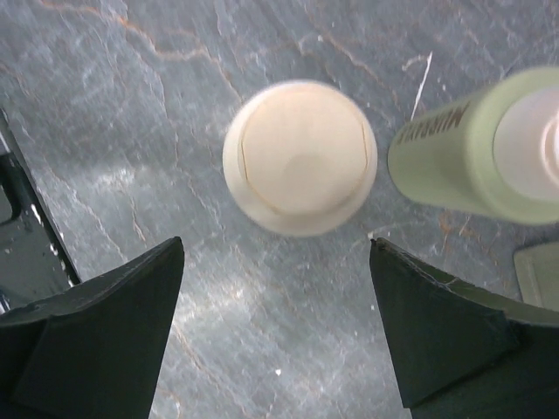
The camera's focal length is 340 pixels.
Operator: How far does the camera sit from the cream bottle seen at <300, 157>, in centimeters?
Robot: About 11.8 cm from the camera.
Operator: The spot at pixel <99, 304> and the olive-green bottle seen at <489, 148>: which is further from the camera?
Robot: That's the olive-green bottle seen at <489, 148>.
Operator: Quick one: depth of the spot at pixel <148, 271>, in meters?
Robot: Somewhere near 0.110 m.
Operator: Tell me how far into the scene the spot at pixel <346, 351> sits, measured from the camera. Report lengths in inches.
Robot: It's 11.3 in away.
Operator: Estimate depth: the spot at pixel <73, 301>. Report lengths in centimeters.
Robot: 8.1 cm from the camera.
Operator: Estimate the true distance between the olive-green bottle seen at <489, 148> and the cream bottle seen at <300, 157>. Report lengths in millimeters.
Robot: They're about 86 mm apart.
